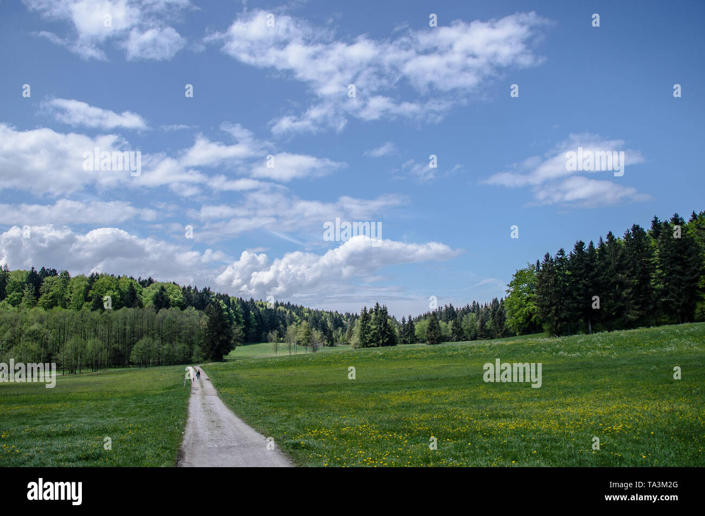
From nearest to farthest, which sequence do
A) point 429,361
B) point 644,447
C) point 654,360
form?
point 644,447 < point 654,360 < point 429,361

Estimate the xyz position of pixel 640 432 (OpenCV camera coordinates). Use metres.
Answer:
(9.91, 6.00, 13.60)

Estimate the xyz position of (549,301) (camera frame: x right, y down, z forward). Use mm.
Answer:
(38118, 8412, 76562)

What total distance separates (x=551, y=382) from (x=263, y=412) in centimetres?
2215

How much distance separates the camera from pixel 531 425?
15977 millimetres

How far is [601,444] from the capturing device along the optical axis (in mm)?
12500

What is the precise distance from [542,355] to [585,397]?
29.7 metres

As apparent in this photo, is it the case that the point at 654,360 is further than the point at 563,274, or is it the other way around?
the point at 563,274

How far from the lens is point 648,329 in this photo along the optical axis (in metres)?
53.0

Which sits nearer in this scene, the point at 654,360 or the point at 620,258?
the point at 654,360

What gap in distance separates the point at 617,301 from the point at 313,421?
73.4 metres

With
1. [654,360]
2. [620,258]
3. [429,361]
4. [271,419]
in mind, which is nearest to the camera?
[271,419]

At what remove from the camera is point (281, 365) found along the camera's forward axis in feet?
220

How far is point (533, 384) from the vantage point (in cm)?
3011

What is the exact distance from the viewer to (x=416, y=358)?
6316 cm

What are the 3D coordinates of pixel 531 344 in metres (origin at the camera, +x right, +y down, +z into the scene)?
(27.69, 13.32, 61.00)

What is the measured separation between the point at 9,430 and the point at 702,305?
8585cm

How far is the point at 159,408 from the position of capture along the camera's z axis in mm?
24547

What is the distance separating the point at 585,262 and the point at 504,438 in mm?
72876

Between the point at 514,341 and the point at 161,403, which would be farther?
the point at 514,341

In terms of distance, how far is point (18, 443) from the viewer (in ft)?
48.4

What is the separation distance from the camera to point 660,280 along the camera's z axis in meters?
70.1

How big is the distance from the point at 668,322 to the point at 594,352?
37.6 meters
